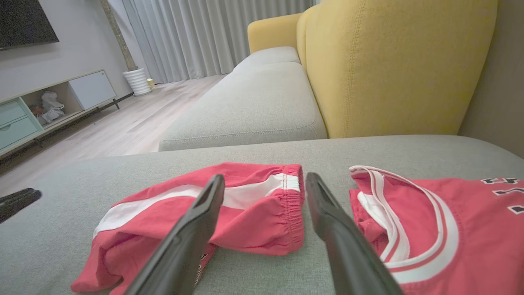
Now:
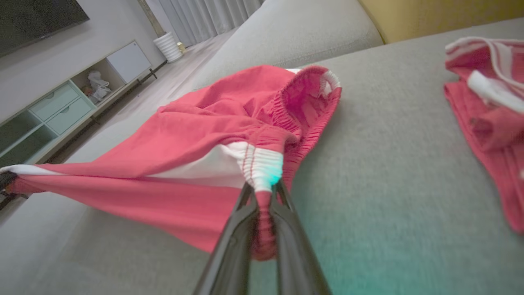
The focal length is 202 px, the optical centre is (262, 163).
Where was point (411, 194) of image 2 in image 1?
[321, 268]
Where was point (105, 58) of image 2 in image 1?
[67, 82]
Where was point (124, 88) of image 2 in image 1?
[80, 114]
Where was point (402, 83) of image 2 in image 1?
[326, 181]
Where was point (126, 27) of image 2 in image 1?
[96, 55]
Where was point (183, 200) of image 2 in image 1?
hidden
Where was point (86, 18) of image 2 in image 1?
[56, 39]
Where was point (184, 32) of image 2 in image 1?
[156, 70]
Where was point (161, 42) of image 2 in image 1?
[131, 76]
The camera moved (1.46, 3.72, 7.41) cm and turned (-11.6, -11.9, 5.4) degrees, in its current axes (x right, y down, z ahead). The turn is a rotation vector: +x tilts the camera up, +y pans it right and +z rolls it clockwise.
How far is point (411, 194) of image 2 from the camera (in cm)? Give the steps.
In image 1: (321, 268)
Lens distortion: small
With the camera's turn undone = (321, 268) rotated by (11.6, 11.9, -5.4) degrees = (371, 219)
Shift in x = 371 - 411 = -40 px
Pixels from centre = 371 - 262 = 109 px
Depth = (focal length * move right - pixels from centre * move ahead) / shift = (202 * 1.46 - 109 * 7.41) / (-40) = (294.92 - 807.69) / (-40) = -512.77 / (-40) = 12.8 cm
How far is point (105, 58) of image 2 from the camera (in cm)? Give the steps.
In image 1: (67, 82)
Lens distortion: too large to triangulate
Depth by eye ≈ 209.1 cm
